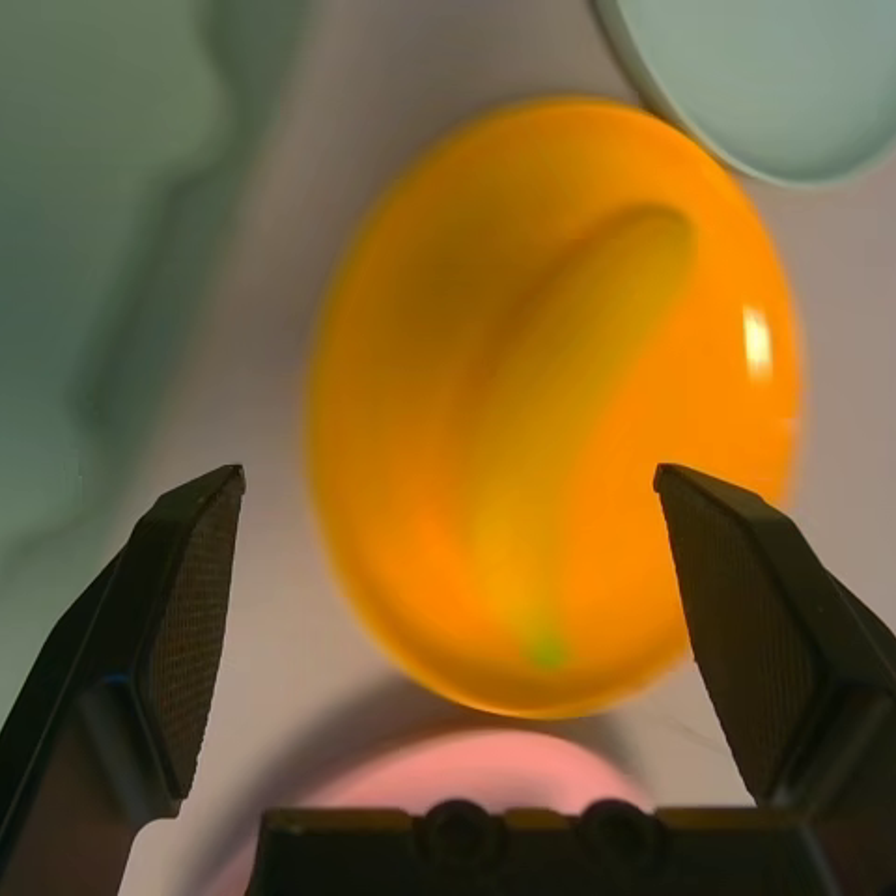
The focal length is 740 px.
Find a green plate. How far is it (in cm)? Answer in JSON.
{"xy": [803, 92], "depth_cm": 27.5}
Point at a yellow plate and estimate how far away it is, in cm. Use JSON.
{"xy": [559, 316], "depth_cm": 23.9}
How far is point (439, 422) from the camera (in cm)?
23.0
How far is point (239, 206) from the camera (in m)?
0.199
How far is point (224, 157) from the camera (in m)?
0.195
